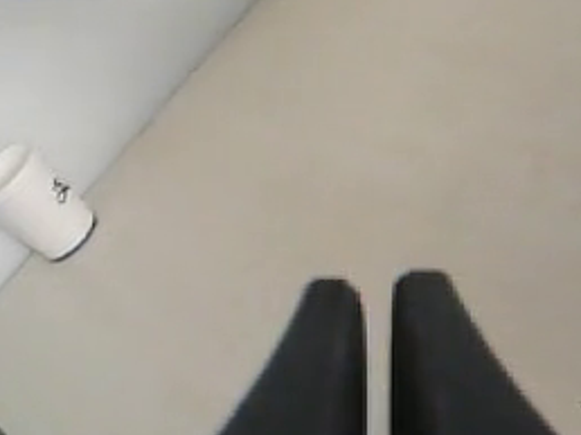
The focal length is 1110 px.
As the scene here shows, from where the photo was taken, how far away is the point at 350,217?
780 mm

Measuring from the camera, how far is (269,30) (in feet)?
3.55

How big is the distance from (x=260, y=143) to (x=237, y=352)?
0.754ft

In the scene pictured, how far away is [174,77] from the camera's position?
1.11 meters

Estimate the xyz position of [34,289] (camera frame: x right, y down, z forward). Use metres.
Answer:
(-0.221, 0.060, 1.008)

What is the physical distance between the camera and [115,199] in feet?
3.39

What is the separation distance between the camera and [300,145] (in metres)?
0.89

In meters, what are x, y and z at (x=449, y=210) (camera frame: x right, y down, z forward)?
(0.102, -0.004, 0.716)

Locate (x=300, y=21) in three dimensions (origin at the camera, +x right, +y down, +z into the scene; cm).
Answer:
(0.9, -18.6, 104.9)

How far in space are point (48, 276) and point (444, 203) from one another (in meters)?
0.43

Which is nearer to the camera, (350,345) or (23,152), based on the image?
(350,345)

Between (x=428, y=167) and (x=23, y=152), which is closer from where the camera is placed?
(x=428, y=167)

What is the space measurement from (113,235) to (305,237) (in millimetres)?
247

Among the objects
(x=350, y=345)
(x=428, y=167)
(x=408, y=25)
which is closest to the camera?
(x=350, y=345)

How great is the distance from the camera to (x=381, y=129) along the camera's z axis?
831mm

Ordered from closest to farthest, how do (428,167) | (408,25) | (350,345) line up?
(350,345) < (428,167) < (408,25)

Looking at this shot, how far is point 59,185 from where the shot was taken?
3.266ft

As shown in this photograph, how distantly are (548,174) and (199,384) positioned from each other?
0.882 ft

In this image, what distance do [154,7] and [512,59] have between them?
1.400ft

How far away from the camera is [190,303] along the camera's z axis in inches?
32.89

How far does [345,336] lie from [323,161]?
748mm

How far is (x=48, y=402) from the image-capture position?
34.13 inches
